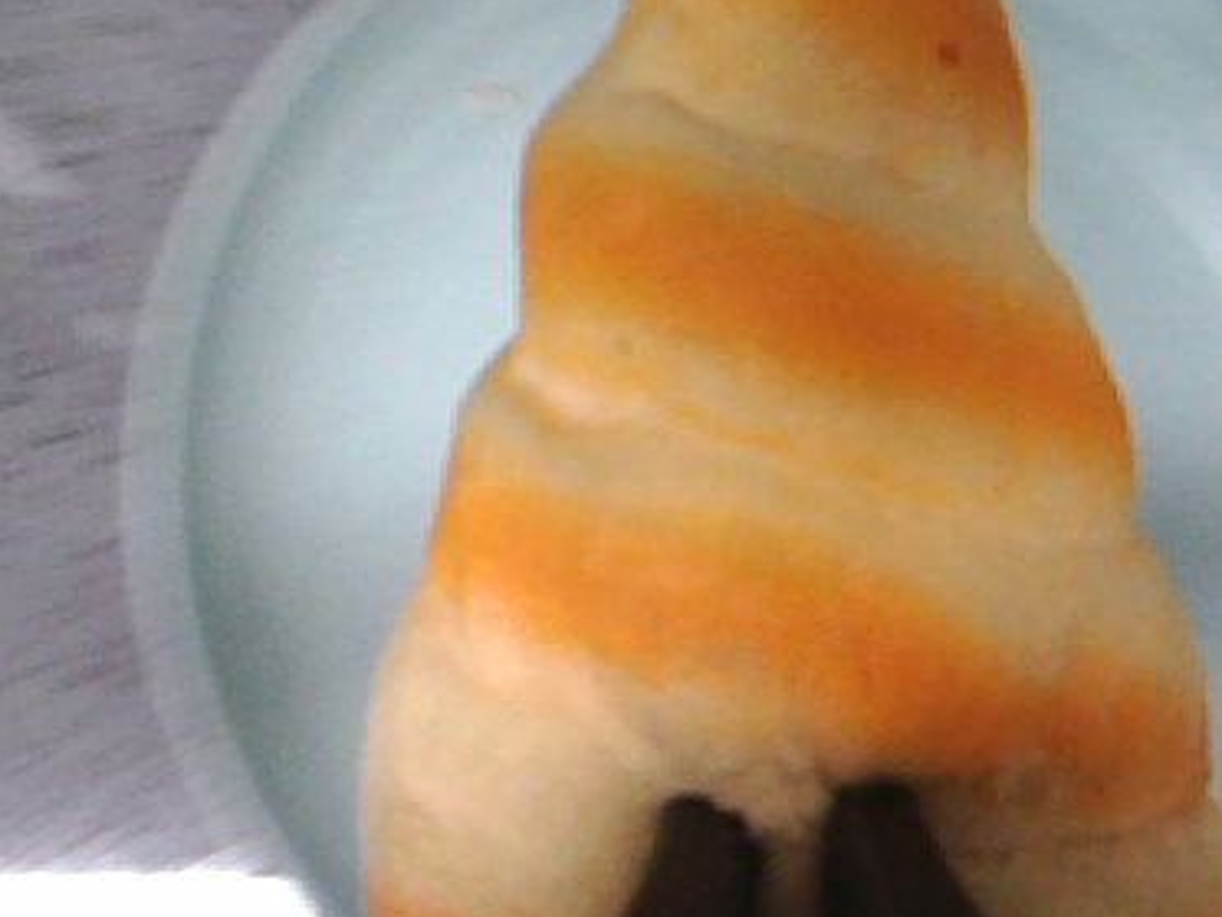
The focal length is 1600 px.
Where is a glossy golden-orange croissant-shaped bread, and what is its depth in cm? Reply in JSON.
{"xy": [783, 530], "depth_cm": 11.2}
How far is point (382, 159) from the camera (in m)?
0.255
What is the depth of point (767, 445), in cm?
11.5
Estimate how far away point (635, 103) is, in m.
0.124
